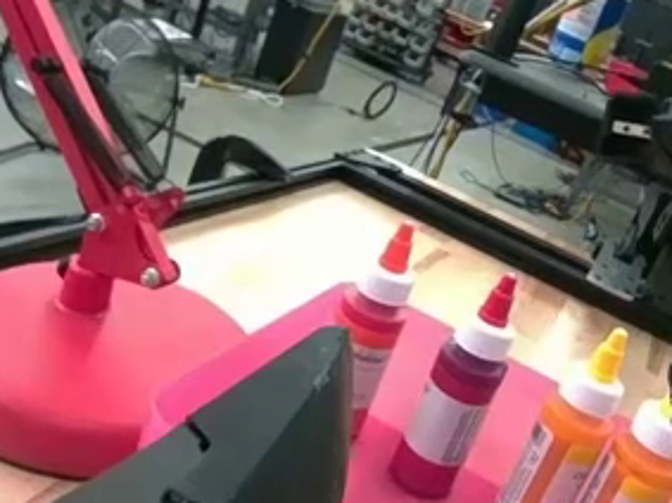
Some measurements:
Which lies at the greater depth: pixel (129, 309) or pixel (317, 124)?
Answer:
Pixel (317, 124)
Say the depth of pixel (105, 148).
Answer:
38.1 centimetres
I'm trying to tell which is farther from the camera, pixel (110, 198) or pixel (186, 29).
Answer:
Pixel (186, 29)
Checking: how far is pixel (566, 252) from my camera right now?
Answer:
80.3 centimetres
Camera-to-pixel (471, 307) range?
Answer:
67.0 centimetres
Pixel (129, 309) from pixel (471, 307), distance?
Answer:
33.0 centimetres
